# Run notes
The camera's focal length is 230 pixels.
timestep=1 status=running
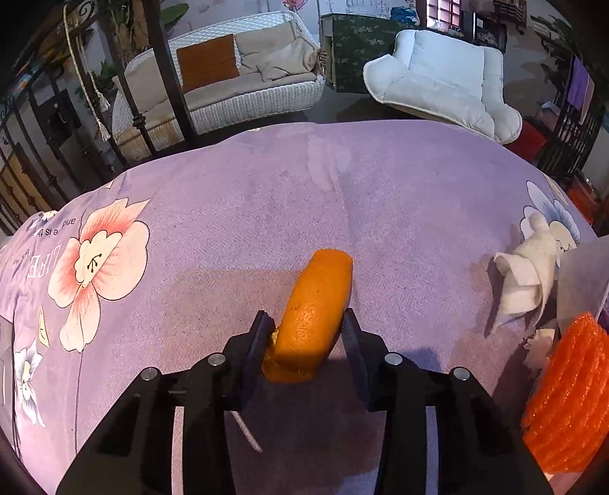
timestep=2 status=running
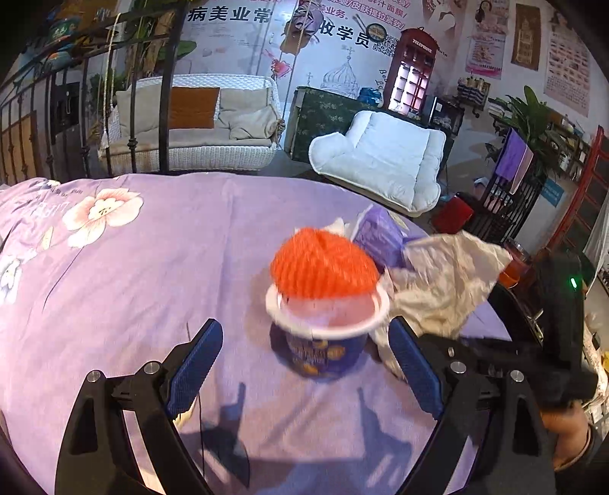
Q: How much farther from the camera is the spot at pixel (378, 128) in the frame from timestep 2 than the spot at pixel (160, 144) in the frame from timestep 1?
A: 0.777 m
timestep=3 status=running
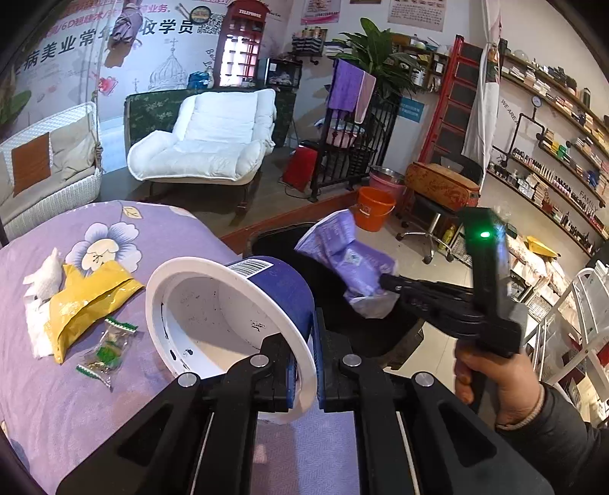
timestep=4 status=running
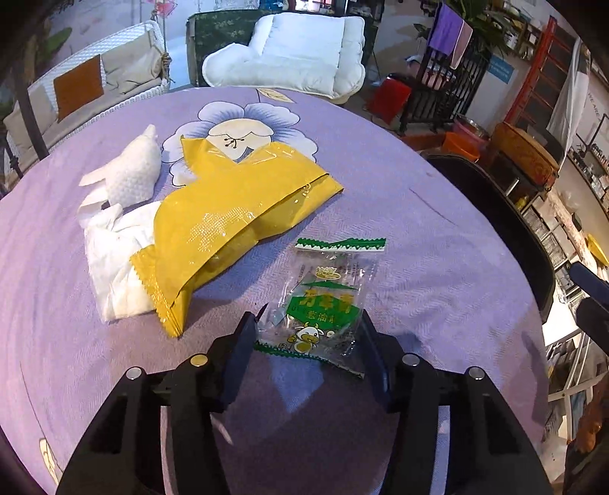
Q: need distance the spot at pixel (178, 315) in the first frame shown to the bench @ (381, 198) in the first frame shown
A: 0.148 m
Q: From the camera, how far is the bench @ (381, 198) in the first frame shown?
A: 0.149 m
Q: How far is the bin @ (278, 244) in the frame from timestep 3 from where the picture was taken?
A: 0.436 m
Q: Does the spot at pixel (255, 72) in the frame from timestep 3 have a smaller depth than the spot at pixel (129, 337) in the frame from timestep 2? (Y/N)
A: N
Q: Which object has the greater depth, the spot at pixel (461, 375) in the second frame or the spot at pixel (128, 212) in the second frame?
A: the spot at pixel (128, 212) in the second frame
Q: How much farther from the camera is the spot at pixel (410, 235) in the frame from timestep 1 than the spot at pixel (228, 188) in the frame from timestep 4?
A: 0.025 m
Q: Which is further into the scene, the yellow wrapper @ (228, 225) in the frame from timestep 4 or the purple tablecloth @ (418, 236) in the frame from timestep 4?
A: the purple tablecloth
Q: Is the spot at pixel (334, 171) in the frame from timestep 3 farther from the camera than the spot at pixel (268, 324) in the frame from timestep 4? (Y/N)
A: Y
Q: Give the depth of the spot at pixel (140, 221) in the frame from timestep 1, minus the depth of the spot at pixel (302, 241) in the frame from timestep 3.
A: -0.158 m
